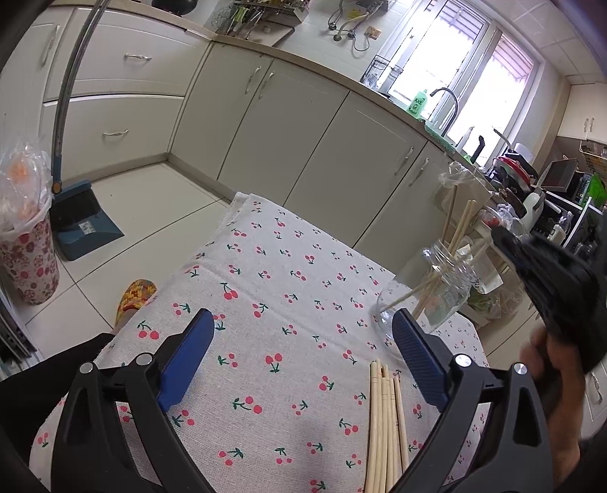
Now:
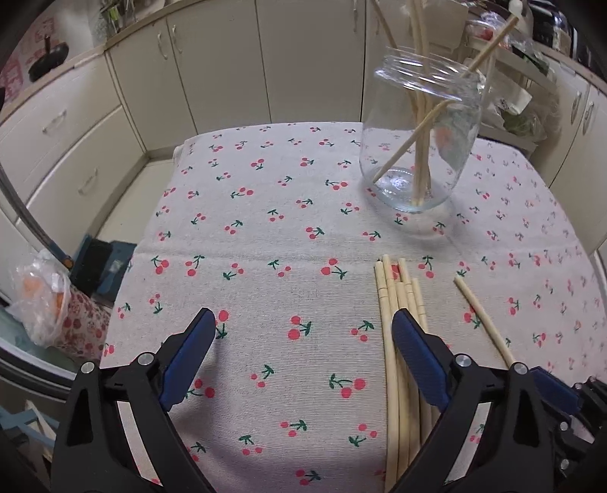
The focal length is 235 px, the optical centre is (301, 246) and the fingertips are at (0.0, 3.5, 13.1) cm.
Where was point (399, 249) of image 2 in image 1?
[384, 360]
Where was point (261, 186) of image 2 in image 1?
[311, 278]
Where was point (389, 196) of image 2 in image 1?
[385, 325]
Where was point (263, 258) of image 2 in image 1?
[310, 330]
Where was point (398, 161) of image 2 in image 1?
[396, 305]
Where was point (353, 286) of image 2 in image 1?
[358, 370]
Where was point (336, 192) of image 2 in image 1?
[355, 309]
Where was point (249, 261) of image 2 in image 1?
[300, 328]
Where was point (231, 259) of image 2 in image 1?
[288, 320]
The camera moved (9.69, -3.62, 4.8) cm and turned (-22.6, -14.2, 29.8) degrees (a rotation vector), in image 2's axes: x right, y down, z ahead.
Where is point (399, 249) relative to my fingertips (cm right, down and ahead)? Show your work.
Match in image 1: (384, 360)
Lens distortion: too large to triangulate
Estimated depth ≈ 15.3 cm
Right of the camera ≈ 6.8 cm
Down from the camera ≈ 0.2 cm
Offset = (right, down, depth) - fingertips = (6.8, 0.2, 15.3) - (0.0, 3.5, 13.1) = (6.8, -3.3, 2.2) cm
Would the fingertips close on that exact spot? no
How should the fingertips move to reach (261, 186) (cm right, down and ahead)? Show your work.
Match in image 1: (311, 278)
Lens distortion: small
With the camera's turn undone = (311, 278) rotated by (22.6, 14.2, -29.8) degrees = (361, 161)
Shift in x = 361 - 261 = 100 px
Pixels from centre = 361 - 301 = 60 px
Depth = (focal length × move right - pixels from centre × move ahead) / shift = (235 × 9.69 - 60 × 4.8) / 100 = (2277.15 - 288) / 100 = 1989.15 / 100 = 19.9 cm
Right of the camera ≈ -3.5 cm
Down from the camera ≈ -5.3 cm
Offset = (right, down, depth) - fingertips = (-3.5, -5.3, 19.9) - (0.0, 3.5, 13.1) = (-3.5, -8.8, 6.8) cm
Would the fingertips close on that exact spot? no
